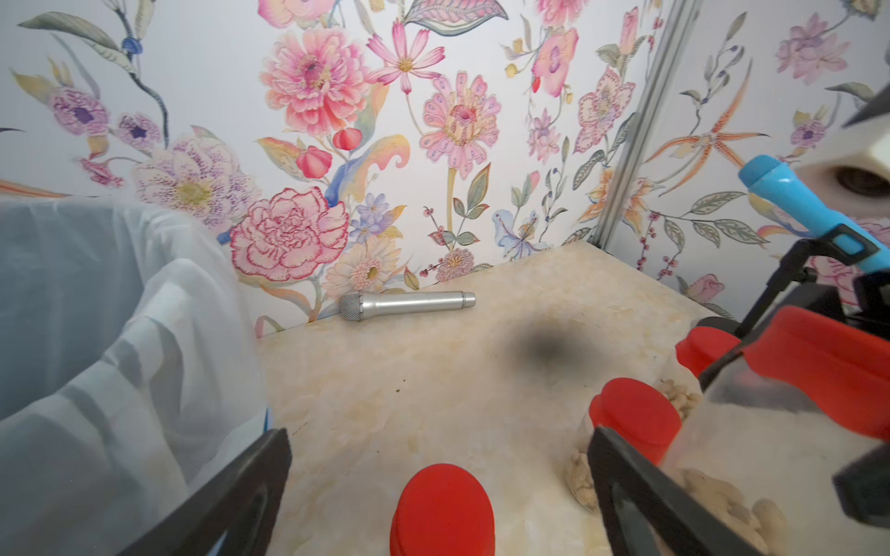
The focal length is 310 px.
(1) which direction should the robot hand go, and how much, to face the red lid at pixel x=443, y=520 straight on
[inches]
Solution: right: 0.1 / down: 5.5
(2) Must the end effector translate rightward to align with the white bag at pixel x=134, y=387? (Y/N)
Solution: N
